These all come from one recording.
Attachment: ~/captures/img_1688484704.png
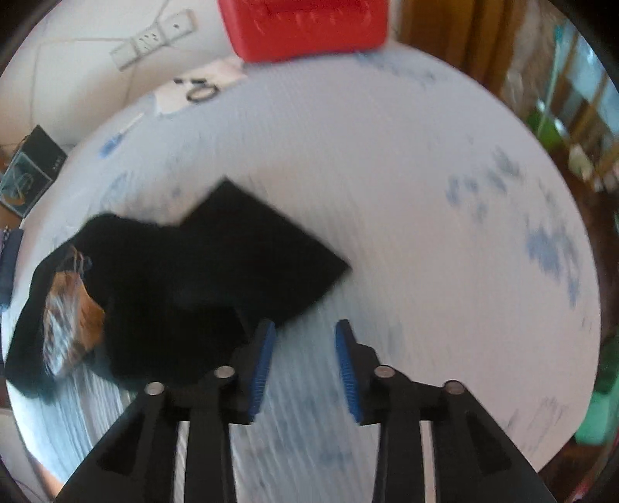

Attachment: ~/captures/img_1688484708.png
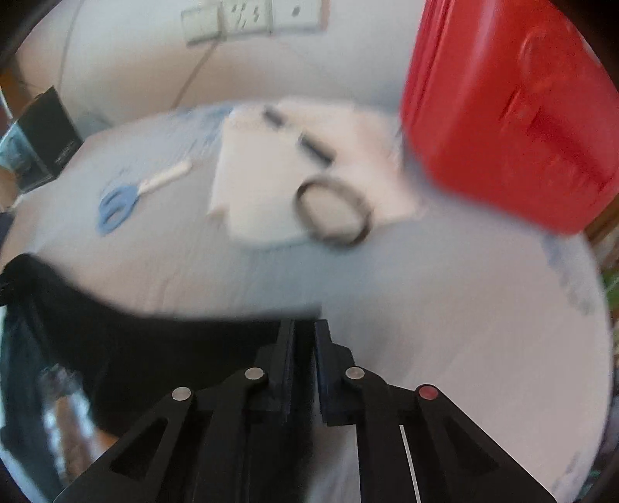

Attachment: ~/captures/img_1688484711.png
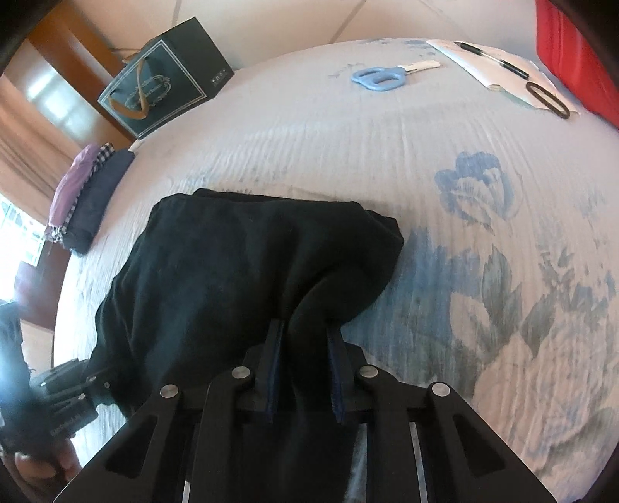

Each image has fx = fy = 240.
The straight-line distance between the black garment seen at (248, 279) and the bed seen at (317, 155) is 0.116 metres.
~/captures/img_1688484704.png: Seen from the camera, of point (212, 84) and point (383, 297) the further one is point (212, 84).
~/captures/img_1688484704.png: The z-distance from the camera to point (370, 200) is 0.212 metres.
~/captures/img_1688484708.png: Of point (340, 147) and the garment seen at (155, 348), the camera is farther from point (340, 147).
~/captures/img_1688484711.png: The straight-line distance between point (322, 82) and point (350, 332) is 0.285 metres.
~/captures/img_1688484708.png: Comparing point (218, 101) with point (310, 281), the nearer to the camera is point (310, 281).
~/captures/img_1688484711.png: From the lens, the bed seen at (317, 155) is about 0.182 metres away.
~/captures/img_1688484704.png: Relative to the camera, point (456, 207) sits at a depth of 0.201 metres.
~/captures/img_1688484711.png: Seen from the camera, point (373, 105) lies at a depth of 0.188 metres.
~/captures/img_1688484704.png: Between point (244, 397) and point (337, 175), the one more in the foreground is point (244, 397).
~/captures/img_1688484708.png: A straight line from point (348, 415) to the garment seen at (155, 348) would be 0.133 metres long.
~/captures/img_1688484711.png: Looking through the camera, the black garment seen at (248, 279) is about 0.138 metres away.
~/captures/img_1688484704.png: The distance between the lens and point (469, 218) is 0.196 metres.
